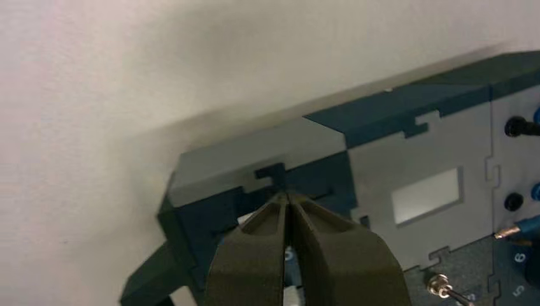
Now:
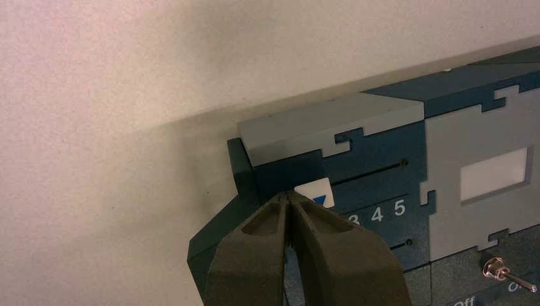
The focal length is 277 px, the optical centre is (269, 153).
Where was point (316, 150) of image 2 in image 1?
[237, 188]
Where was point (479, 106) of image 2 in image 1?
[402, 133]
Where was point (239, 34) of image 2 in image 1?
[178, 68]
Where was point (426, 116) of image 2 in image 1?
[348, 147]
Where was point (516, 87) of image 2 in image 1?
[436, 112]
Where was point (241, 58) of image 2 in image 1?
[182, 90]
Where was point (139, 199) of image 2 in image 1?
[91, 233]
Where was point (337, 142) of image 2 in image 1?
[258, 178]
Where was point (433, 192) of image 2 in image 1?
[366, 217]
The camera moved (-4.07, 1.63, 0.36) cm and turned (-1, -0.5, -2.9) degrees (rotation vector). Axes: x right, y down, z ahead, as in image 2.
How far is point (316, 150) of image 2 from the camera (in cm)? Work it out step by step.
Same point in image 1: (237, 188)
Lens distortion: small
Corrected for the turn = (237, 188) rotated by (1, 0.5, 2.9) degrees = (238, 181)
Shift in x = 238 - 316 = -78 px
Pixels from centre = 238 - 269 = -31 px
Depth = (focal length * move right - pixels from centre * move ahead) / shift = (277 * (-4.07) - (-31) * 0.36) / (-78) = (-1127.39 - (-11.16)) / (-78) = -1116.23 / (-78) = 14.3 cm
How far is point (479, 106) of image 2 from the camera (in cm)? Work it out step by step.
Same point in image 1: (402, 133)
Lens distortion: small
Corrected for the turn = (402, 133) rotated by (1, 0.5, 2.9) degrees = (406, 135)
Shift in x = 406 - 479 = -73 px
Pixels from centre = 406 - 269 = 137 px
Depth = (focal length * move right - pixels from centre * move ahead) / shift = (277 * (-4.07) - 137 * 0.36) / (-73) = (-1127.39 - 49.32) / (-73) = -1176.71 / (-73) = 16.1 cm
